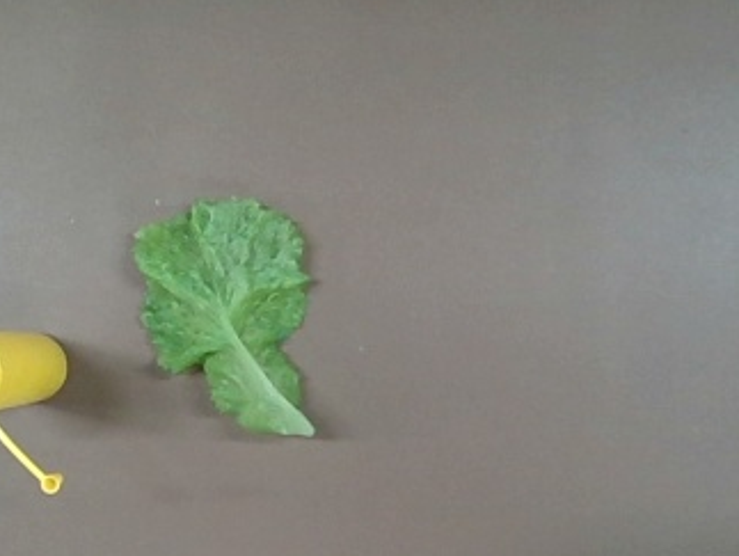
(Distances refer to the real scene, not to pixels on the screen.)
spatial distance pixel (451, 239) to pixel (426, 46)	13 centimeters.
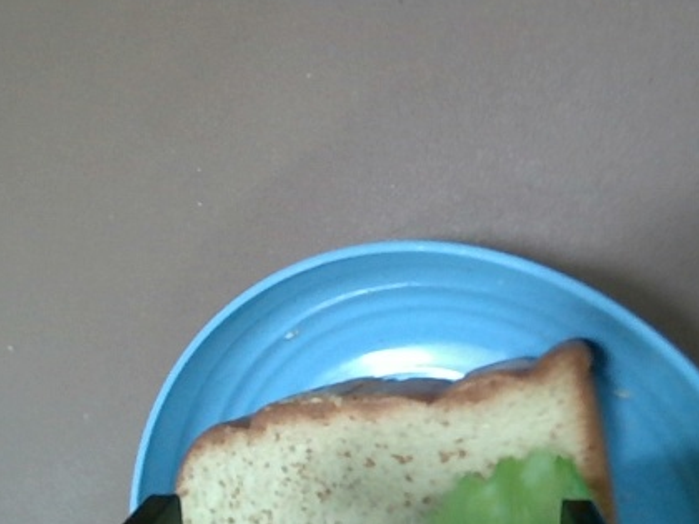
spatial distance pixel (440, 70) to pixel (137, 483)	17 centimeters.
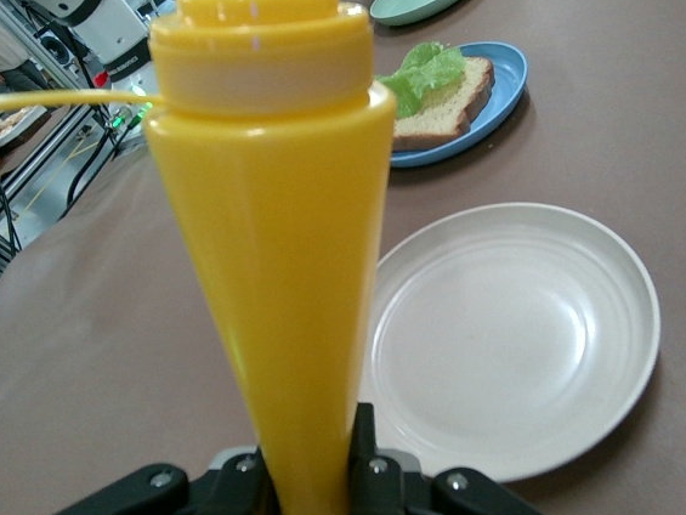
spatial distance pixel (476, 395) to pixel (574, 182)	19 centimeters.
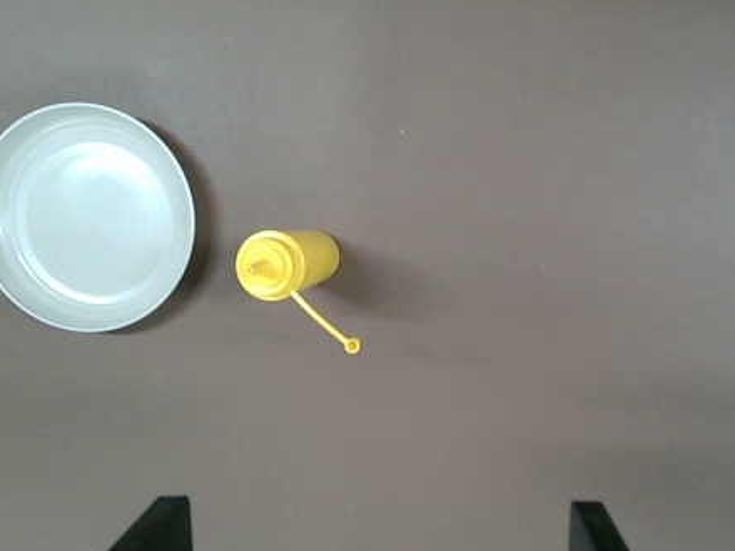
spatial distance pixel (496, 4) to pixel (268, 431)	43 centimeters.
